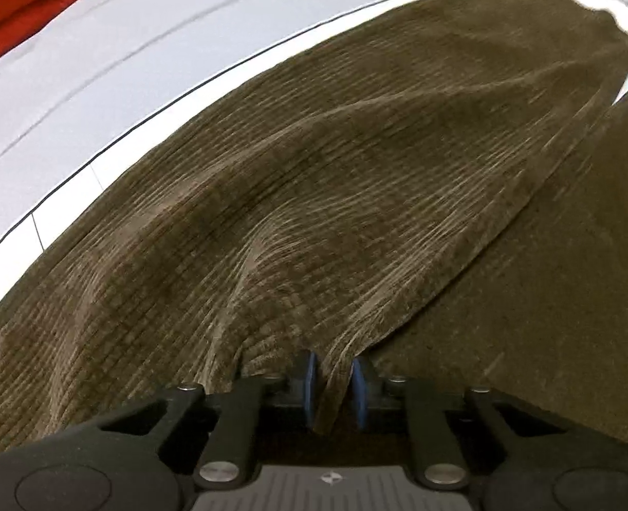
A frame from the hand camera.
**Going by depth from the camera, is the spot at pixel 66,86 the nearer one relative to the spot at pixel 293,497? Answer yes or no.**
no

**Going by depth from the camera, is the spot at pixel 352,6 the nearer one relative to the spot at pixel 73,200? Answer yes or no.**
no

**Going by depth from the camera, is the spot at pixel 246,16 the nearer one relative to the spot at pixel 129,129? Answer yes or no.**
no

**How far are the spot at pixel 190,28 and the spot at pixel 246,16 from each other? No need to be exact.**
Somewhere around 6 centimeters.

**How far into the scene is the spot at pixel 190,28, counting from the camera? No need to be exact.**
It's 33 centimeters away.

